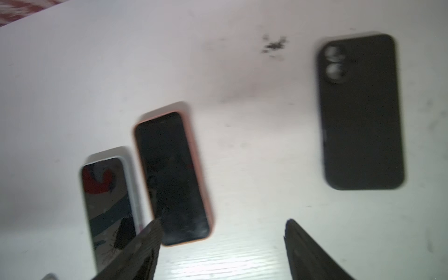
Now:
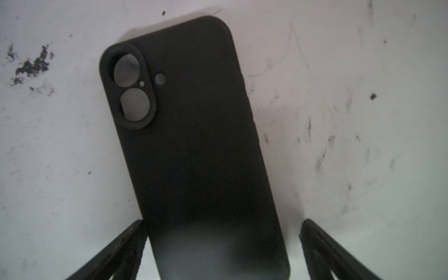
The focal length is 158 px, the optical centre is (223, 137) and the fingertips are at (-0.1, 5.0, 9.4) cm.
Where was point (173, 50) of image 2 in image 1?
[363, 48]
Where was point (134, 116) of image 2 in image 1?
[332, 77]
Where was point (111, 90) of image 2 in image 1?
[323, 62]
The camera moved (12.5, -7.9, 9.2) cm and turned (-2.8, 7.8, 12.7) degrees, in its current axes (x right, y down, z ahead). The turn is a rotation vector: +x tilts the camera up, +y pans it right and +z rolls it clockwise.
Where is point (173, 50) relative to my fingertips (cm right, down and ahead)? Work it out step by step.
In image 1: (363, 48)
Lens distortion: small
Without the rotation = (363, 48) rotated by (2.8, -7.8, -12.7) degrees = (311, 22)
Disparity in x = 311 - 173 = 138 px
Pixels from centre = 311 - 223 = 88 px
Depth = (focal length · move right - pixels from centre · move ahead) / disparity = (158 · 12.5 - 88 · 9.2) / 138 = (1975 - 809.6) / 138 = 1165.4 / 138 = 8.4 cm
Right of the camera ≈ -2.7 cm
Down from the camera ≈ -4.4 cm
Offset = (right, down, depth) - fingertips = (-2.7, -4.4, 8.4) - (-0.1, 5.0, 9.4) = (-2.6, -9.4, -1.0) cm
Between the fingers? no
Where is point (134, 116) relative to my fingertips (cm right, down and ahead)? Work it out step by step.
In image 1: (332, 77)
Lens distortion: small
Without the rotation = (332, 77) rotated by (2.8, -7.8, -12.7) degrees = (290, 54)
Disparity in x = 290 - 134 = 156 px
Pixels from centre = 290 - 223 = 67 px
Depth = (focal length · move right - pixels from centre · move ahead) / disparity = (158 · 12.5 - 67 · 9.2) / 156 = (1975 - 616.4) / 156 = 1358.6 / 156 = 8.7 cm
Right of the camera = (x - centre x) · depth / focal length = (134 - 223) · 8.7 / 158 = -4.9 cm
Down from the camera = (y - centre y) · depth / focal length = (116 - 137) · 8.7 / 158 = -1.2 cm
Offset = (right, down, depth) - fingertips = (-4.9, -1.2, 8.7) - (-0.1, 5.0, 9.4) = (-4.8, -6.2, -0.7) cm
Between the fingers? no
